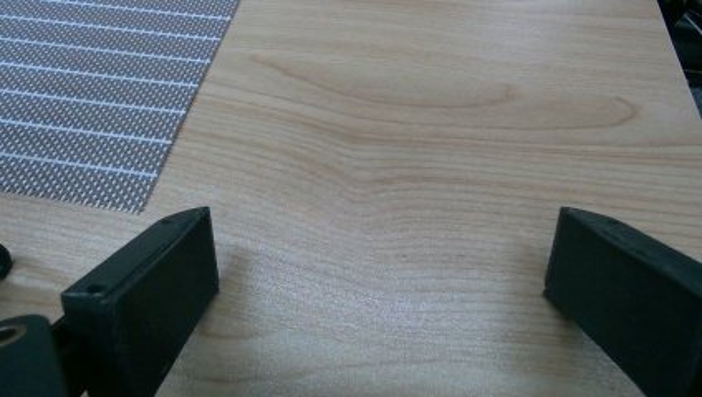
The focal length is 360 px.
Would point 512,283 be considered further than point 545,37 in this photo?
No

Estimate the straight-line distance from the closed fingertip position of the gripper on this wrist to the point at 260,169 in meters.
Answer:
0.040

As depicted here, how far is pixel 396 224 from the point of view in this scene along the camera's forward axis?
10.6 cm

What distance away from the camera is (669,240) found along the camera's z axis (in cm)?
10.4

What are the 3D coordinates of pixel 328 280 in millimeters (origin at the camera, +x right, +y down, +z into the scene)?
(-6, 23, 99)

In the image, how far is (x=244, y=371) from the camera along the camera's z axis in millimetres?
89

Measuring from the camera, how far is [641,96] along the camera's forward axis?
128mm

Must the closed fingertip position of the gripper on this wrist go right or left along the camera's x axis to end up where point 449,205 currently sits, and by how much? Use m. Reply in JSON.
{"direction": "right", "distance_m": 0.021}

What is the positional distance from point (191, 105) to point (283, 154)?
4.0 centimetres

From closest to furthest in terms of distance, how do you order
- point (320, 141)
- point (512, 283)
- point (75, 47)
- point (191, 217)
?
point (191, 217), point (512, 283), point (320, 141), point (75, 47)

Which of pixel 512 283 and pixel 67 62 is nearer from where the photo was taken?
pixel 512 283

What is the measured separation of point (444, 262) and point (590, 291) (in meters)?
0.036

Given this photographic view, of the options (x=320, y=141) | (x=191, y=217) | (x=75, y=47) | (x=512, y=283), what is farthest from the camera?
(x=75, y=47)

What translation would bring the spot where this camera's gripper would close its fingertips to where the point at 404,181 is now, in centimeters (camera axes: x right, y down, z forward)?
(0.8, -1.2, 0.0)

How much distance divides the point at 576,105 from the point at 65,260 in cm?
17.0

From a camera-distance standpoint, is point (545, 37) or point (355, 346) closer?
point (355, 346)

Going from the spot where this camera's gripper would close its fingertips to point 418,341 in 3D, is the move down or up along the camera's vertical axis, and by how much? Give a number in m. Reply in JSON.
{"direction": "down", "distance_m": 0.030}

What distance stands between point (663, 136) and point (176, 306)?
154 mm

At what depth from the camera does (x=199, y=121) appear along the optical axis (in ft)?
0.402

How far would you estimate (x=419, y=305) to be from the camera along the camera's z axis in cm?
9.6

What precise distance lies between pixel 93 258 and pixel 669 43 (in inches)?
8.51

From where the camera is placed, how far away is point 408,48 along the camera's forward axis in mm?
139

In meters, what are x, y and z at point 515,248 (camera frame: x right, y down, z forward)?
(0.047, 0.015, 0.103)

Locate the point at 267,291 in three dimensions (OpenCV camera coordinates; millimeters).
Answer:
(-22, 25, 97)

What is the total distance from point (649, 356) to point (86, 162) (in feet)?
0.498

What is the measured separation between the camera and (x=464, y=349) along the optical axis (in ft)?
0.298

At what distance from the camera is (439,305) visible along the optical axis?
96mm
